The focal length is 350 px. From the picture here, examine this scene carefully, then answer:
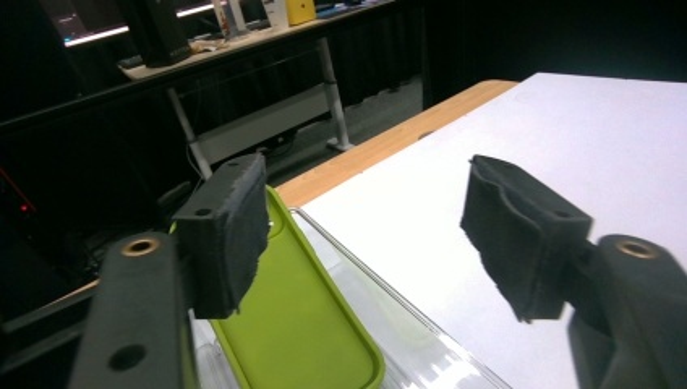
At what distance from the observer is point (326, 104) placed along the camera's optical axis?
1859 mm

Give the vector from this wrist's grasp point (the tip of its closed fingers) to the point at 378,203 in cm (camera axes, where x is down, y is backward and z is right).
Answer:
(0.7, -25.7, 2.7)

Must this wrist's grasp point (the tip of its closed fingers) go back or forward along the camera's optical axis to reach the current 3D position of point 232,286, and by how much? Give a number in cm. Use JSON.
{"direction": "back", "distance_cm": 3.1}

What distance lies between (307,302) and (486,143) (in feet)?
1.04

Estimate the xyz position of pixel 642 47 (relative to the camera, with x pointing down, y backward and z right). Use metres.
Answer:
(-0.374, -0.889, 0.762)

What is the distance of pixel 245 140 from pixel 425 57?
894mm

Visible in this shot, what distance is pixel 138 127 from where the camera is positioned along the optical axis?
58.56 inches

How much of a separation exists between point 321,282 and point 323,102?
1.71 m

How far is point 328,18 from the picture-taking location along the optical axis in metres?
1.22

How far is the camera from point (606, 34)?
0.95 metres

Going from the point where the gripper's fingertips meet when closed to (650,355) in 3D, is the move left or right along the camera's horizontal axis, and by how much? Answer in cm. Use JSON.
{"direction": "right", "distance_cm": 3.1}

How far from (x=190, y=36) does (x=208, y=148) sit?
466 millimetres

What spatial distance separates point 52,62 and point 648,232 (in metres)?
1.47

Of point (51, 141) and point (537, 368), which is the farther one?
point (51, 141)

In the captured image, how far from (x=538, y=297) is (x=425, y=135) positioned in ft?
1.53

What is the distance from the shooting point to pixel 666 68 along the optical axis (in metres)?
0.86

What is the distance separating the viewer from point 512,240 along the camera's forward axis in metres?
0.08

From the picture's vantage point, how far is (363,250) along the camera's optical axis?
314 millimetres

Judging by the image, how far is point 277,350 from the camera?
0.20m

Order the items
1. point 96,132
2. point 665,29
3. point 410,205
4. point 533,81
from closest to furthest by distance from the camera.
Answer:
1. point 410,205
2. point 533,81
3. point 665,29
4. point 96,132

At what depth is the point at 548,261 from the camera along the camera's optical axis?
0.07m

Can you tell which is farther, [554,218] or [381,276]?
[381,276]

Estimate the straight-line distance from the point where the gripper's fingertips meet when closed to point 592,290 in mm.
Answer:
61

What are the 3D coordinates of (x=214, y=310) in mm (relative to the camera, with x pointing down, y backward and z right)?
(27, -81, -30)

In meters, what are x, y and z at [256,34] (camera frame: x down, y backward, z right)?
(-0.546, -1.197, -0.295)

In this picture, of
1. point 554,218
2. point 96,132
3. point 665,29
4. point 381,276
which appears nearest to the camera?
point 554,218
